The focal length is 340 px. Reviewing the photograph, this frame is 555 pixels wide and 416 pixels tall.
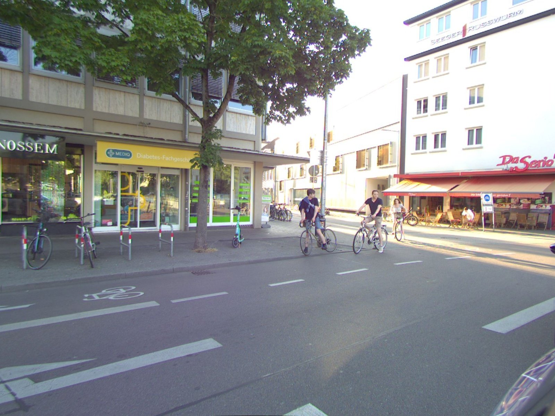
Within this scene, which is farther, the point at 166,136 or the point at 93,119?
the point at 166,136

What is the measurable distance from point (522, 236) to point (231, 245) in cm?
1329

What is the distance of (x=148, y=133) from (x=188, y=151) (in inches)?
81.8

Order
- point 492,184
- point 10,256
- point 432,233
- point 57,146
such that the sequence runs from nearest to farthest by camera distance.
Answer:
point 10,256, point 57,146, point 432,233, point 492,184

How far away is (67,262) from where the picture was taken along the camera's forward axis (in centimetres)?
734

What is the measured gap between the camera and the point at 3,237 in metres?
9.87

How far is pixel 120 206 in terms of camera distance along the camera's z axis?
1230 centimetres

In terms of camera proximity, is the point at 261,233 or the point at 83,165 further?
the point at 261,233

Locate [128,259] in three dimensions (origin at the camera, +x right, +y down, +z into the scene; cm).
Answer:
(-352, 117, 795)

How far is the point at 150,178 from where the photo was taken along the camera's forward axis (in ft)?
53.4

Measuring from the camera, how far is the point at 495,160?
79.6 ft

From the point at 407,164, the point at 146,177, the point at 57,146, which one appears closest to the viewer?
the point at 57,146

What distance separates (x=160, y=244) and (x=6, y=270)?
4.27m

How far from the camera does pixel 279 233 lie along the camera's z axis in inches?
561

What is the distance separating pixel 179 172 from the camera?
13.7 m

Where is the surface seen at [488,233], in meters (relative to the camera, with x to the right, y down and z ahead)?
(10.04, 1.19, 17.15)

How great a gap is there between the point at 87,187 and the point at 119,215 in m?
1.44

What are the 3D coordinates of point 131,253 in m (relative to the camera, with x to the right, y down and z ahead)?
(-3.49, 1.04, 8.01)

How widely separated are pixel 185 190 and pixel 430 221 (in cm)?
1746

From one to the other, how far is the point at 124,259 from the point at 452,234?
14.5m

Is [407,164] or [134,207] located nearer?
[134,207]

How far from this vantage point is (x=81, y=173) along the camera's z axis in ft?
36.4

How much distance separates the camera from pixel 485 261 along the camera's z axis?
29.9ft
